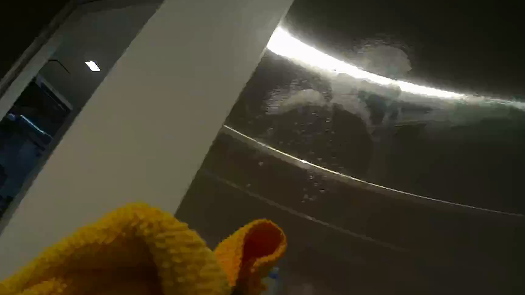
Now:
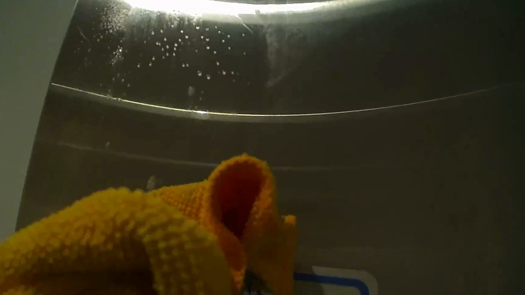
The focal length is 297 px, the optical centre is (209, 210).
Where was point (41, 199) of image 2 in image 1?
[197, 212]
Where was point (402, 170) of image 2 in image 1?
[426, 271]
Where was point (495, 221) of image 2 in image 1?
out of view
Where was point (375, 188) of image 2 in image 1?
[405, 277]
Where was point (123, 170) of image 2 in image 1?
[255, 213]
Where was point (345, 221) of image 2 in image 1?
[380, 290]
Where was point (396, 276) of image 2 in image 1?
out of view
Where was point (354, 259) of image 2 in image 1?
out of view
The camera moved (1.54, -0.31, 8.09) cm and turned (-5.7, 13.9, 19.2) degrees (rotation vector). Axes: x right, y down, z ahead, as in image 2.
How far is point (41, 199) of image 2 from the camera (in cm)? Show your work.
Match in image 1: (197, 212)
Lens distortion: too large to triangulate
Estimated depth ~ 14.0 cm
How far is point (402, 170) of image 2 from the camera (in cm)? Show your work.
Match in image 1: (426, 271)
Lens distortion: too large to triangulate
Estimated depth ~ 10.0 cm
